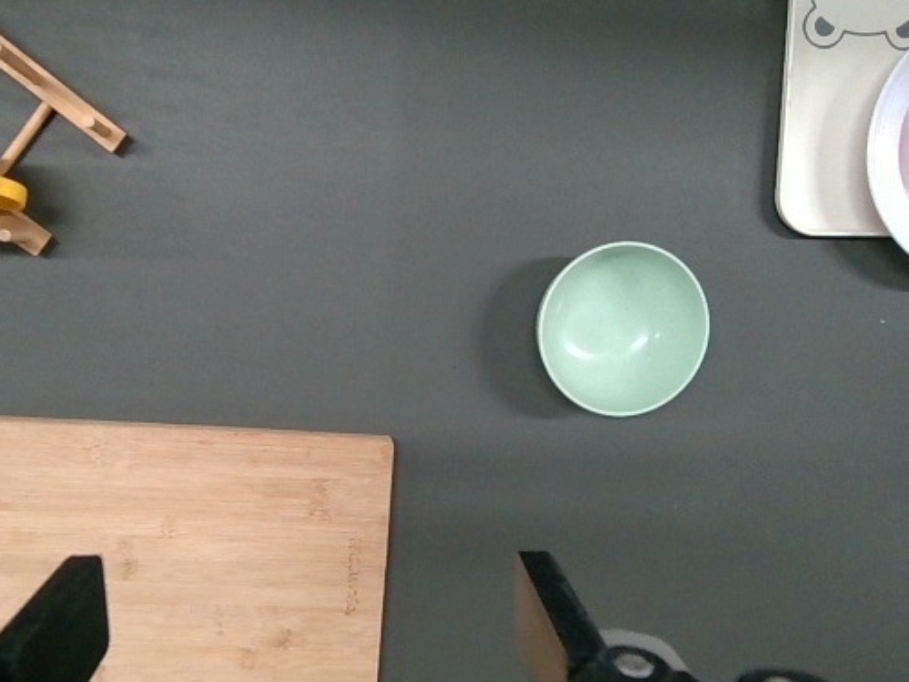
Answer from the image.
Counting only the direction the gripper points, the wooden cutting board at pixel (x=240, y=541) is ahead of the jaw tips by 40.5 centimeters.
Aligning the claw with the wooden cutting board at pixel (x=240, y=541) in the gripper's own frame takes 8.7 centimeters to the left and 14.7 centimeters down.
